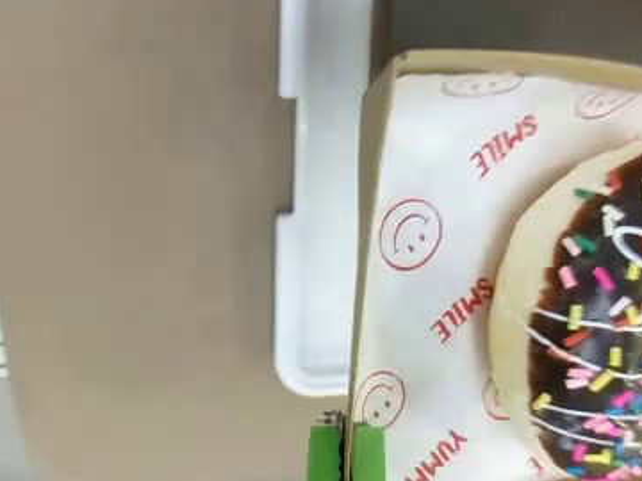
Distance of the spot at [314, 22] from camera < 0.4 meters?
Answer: no
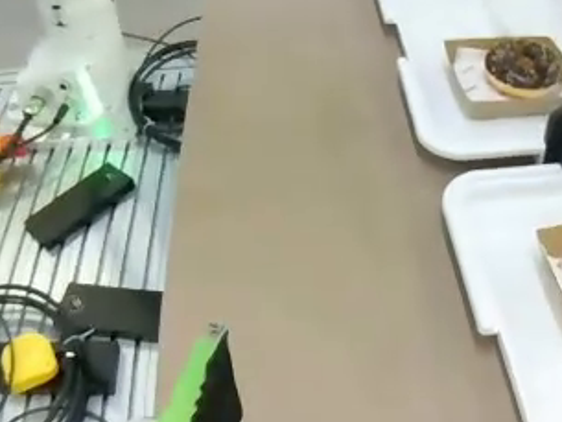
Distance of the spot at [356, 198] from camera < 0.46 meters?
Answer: no
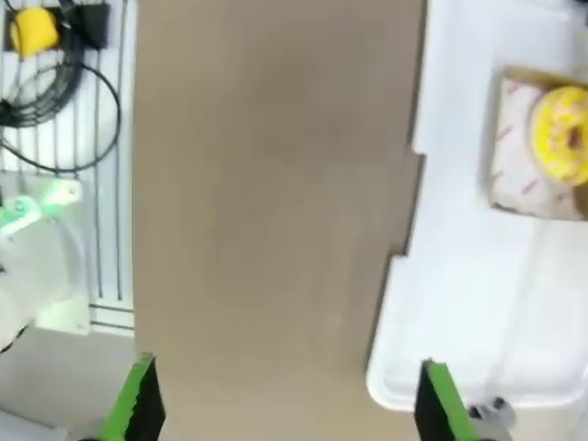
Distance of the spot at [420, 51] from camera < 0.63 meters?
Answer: yes
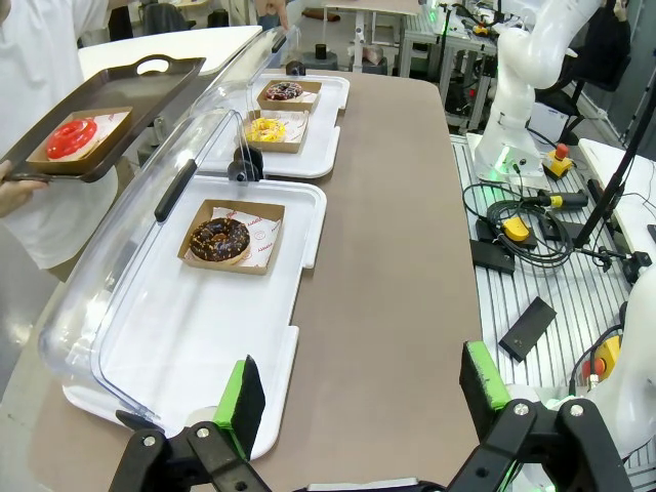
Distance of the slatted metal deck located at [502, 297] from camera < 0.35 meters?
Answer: no
